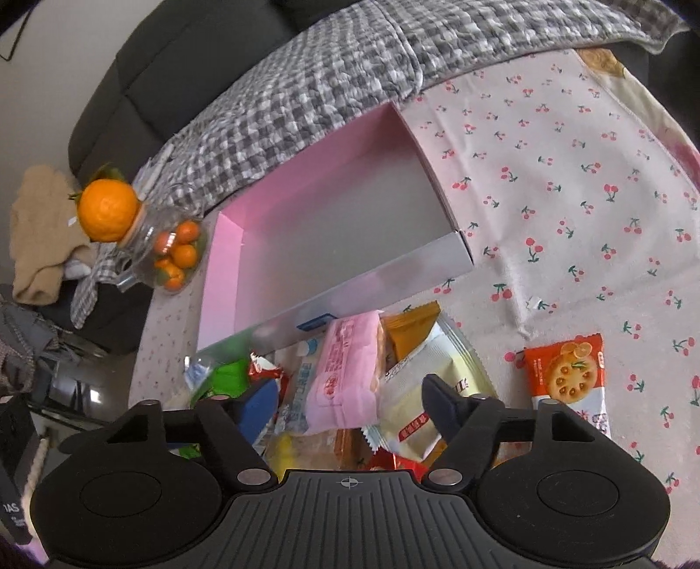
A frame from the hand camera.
Prompt: Find the real distance, not the image one, between pixel 376,324 and pixel 542,128. Write numbers in words.
Response: nine inches

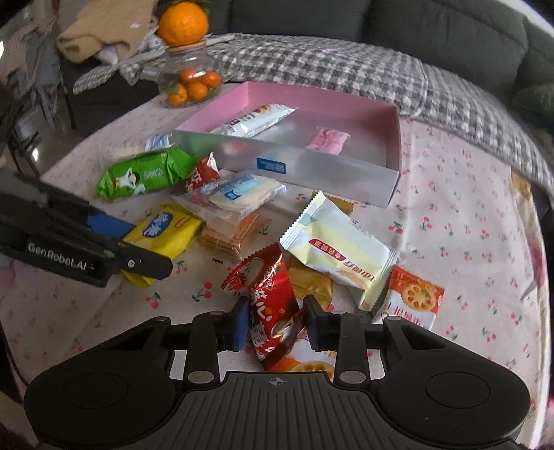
Prompt: Find the real distance, not the image one, between pixel 179,55 and pixel 340,188. Write numbers in words.
Response: sixteen inches

